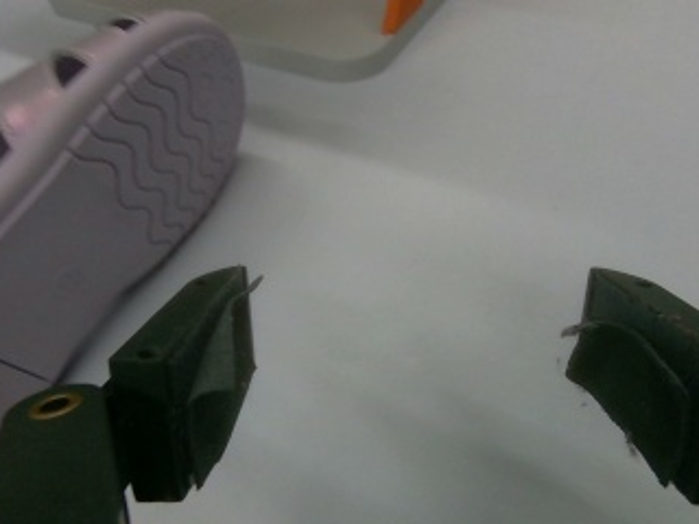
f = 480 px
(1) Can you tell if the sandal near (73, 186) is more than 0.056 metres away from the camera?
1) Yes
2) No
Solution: 1
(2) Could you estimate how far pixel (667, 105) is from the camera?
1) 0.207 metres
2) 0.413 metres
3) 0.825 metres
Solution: 1
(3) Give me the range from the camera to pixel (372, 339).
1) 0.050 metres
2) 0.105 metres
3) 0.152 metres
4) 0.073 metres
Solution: 3
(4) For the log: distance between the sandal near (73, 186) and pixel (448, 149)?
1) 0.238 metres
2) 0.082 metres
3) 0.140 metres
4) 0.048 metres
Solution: 3
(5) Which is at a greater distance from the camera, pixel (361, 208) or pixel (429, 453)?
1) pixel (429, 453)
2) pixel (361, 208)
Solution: 2
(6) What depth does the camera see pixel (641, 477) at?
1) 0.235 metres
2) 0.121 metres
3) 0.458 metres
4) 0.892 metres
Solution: 2
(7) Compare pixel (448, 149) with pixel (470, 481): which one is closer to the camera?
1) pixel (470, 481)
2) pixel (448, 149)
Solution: 1
